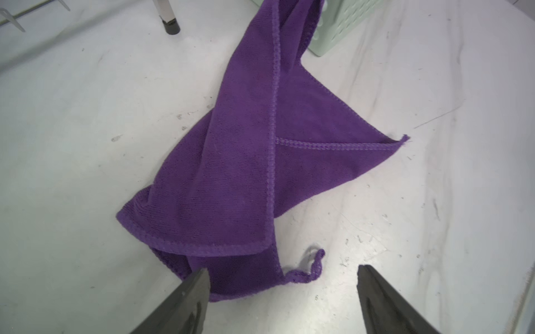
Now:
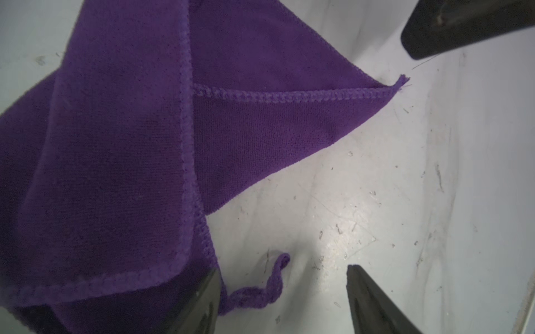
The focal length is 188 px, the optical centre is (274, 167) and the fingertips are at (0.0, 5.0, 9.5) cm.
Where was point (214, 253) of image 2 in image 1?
[275, 245]
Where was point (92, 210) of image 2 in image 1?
[220, 206]
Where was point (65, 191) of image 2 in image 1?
[209, 194]
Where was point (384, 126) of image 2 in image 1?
[393, 168]
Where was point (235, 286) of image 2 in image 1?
[289, 268]
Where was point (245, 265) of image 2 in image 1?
[294, 256]
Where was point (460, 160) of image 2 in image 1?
[453, 197]
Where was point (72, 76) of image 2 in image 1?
[217, 133]
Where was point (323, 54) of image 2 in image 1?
[349, 118]
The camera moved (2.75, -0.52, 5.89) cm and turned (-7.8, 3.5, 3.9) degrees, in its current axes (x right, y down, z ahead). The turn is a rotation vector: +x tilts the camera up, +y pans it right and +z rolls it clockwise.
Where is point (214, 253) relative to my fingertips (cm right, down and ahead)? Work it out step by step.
Match in image 1: (275, 245)
Lens distortion: small
Corrected for the turn = (275, 245) rotated by (7.8, -3.5, -3.9) degrees = (268, 217)
Shift in x = 268 - 214 = 54 px
Pixels from centre = 268 - 274 = -6 px
Depth = (focal length × move right - pixels from centre × move ahead) / shift = (188 × 2.75 - (-6) × 5.89) / 54 = (517 - (-35.34)) / 54 = 552.34 / 54 = 10.2 cm
Right of the camera ≈ -3.3 cm
Down from the camera ≈ 4.4 cm
Offset = (right, down, depth) - fingertips = (-3.3, 4.4, 10.2) - (0.0, 5.0, 9.5) = (-3.3, -0.6, 0.7) cm
Is that point where the fingertips would close? maybe
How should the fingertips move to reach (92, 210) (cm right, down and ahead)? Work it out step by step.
Match in image 1: (220, 206)
Lens distortion: small
Corrected for the turn = (220, 206) rotated by (7.8, -3.5, -3.9) degrees = (210, 184)
Shift in x = 210 - 92 = 118 px
Pixels from centre = 210 - 274 = -64 px
Depth = (focal length × move right - pixels from centre × move ahead) / shift = (188 × 2.75 - (-64) × 5.89) / 118 = (517 - (-376.96)) / 118 = 893.96 / 118 = 7.6 cm
Right of the camera = (x - centre x) × depth / focal length = (92 - 274) × 7.6 / 188 = -7.4 cm
Down from the camera = (y - centre y) × depth / focal length = (210 - 167) × 7.6 / 188 = 1.7 cm
Offset = (right, down, depth) - fingertips = (-7.4, 1.7, 7.6) - (0.0, 5.0, 9.5) = (-7.4, -3.3, -1.9) cm
Is that point where the fingertips would close? no
